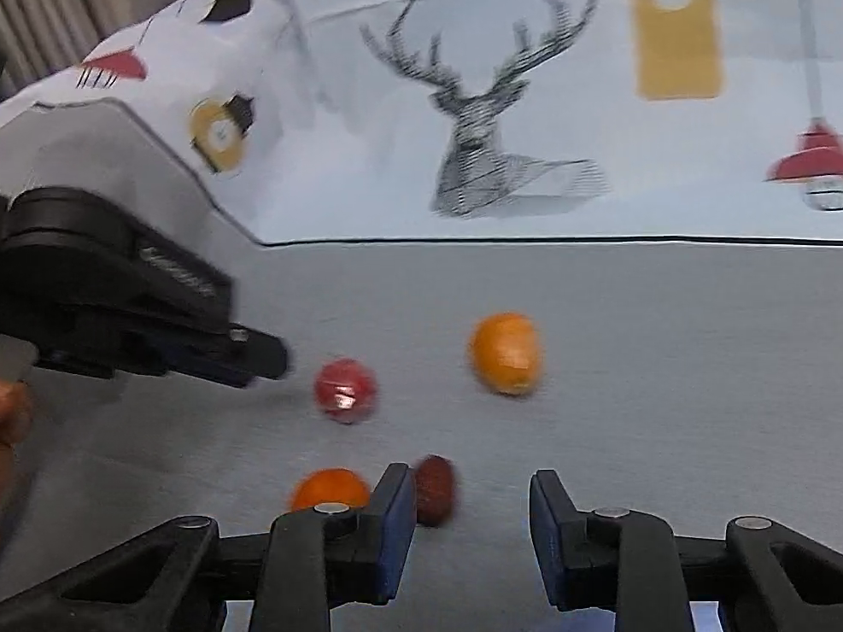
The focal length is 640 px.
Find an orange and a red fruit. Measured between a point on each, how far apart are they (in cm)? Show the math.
Orange: at (505, 344), depth ≈ 30.2 cm
Red fruit: at (343, 391), depth ≈ 30.9 cm
Difference in the image plane ≈ 8.2 cm
Depth difference = 30.9 - 30.2 = 0.7 cm
Distance = √(difference in the image plane² + depth difference²) = √(8.2² + 0.7²) = 8.2 cm
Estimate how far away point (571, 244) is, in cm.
38.7
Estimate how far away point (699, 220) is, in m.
0.37
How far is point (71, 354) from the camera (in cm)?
20.3
